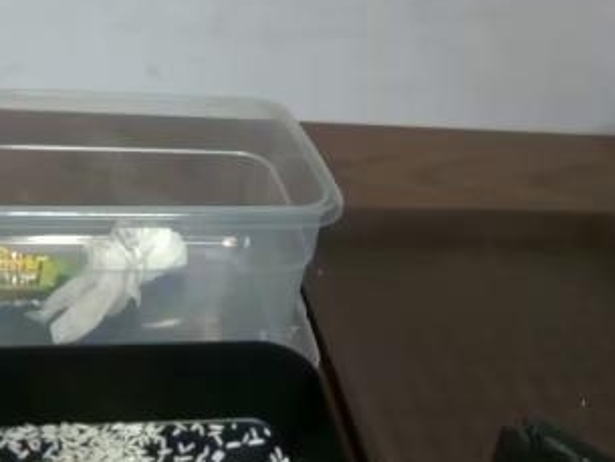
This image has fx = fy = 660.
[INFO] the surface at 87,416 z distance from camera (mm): 281
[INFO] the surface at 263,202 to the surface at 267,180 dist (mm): 13
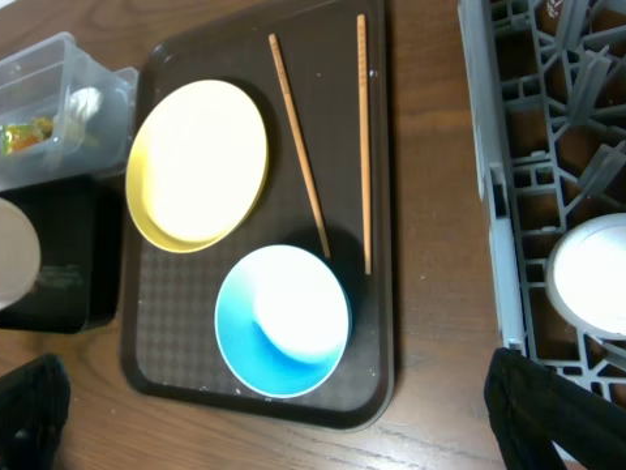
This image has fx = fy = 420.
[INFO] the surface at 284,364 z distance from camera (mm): 369
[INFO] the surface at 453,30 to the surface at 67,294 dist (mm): 511
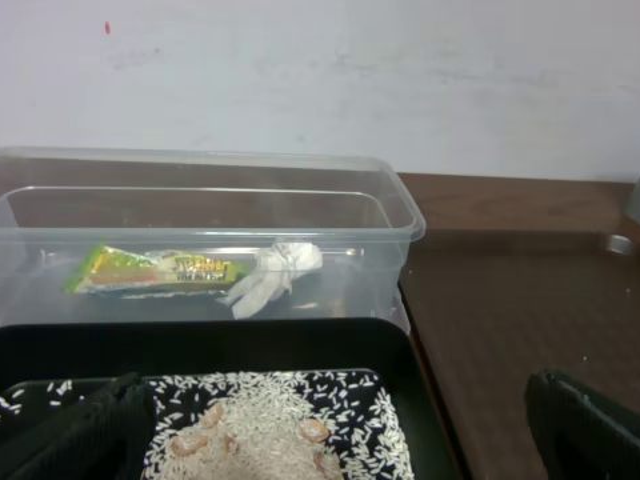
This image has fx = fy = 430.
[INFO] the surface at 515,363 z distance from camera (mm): 315
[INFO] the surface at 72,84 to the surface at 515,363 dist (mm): 567
